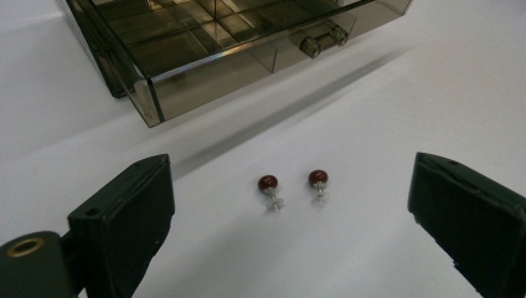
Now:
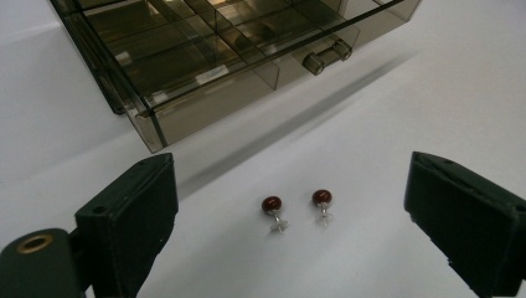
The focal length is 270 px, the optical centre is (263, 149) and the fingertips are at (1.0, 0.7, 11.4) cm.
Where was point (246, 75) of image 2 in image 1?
[243, 55]
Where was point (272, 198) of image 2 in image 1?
[268, 177]
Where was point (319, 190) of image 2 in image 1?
[315, 170]
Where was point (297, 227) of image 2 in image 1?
[293, 206]
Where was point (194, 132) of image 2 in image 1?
[192, 109]
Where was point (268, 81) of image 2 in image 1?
[266, 64]
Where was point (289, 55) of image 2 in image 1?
[286, 38]
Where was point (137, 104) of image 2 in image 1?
[135, 78]
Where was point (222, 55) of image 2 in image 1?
[221, 43]
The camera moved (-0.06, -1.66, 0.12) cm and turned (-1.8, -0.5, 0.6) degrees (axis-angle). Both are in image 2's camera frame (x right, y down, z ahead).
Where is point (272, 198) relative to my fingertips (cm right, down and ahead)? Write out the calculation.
In image 1: (268, 177)
Lens distortion: small
Without the rotation = (268, 177) rotated by (1.8, 0.5, -0.6) degrees = (271, 168)
Parallax in y = 168 − 198 = -30 px
Pixels from centre = 168 − 149 = 19 px
Depth = (focal length × move down − pixels from centre × move ahead) / parallax = (270 × (-1.66) − 19 × 0.12) / (-30) = (-448.2 − 2.28) / (-30) = -450.48 / (-30) = 15.0 cm
Right of the camera = (x − centre x) × depth / focal length = (272 − 263) × 15.0 / 270 = 0.5 cm
Down from the camera = (y − centre y) × depth / focal length = (198 − 149) × 15.0 / 270 = 2.7 cm
Offset = (right, down, depth) − fingertips = (0.5, 2.7, 15.0) − (1.0, 0.7, 11.4) = (-0.5, 2.0, 3.6) cm
Would closing now pinch that exact spot? no
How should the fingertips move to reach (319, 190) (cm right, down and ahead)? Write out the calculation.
In image 1: (315, 170)
Lens distortion: small
Without the rotation = (315, 170) rotated by (1.8, 0.5, -0.6) degrees = (318, 161)
Parallax in y = 161 − 190 = -29 px
Pixels from centre = 161 − 149 = 12 px
Depth = (focal length × move down − pixels from centre × move ahead) / parallax = (270 × (-1.66) − 12 × 0.12) / (-29) = (-448.2 − 1.44) / (-29) = -449.64 / (-29) = 15.5 cm
Right of the camera = (x − centre x) × depth / focal length = (319 − 263) × 15.5 / 270 = 3.2 cm
Down from the camera = (y − centre y) × depth / focal length = (190 − 149) × 15.5 / 270 = 2.4 cm
Offset = (right, down, depth) − fingertips = (3.2, 2.4, 15.5) − (1.0, 0.7, 11.4) = (2.2, 1.7, 4.1) cm
Would closing now pinch that exact spot? no
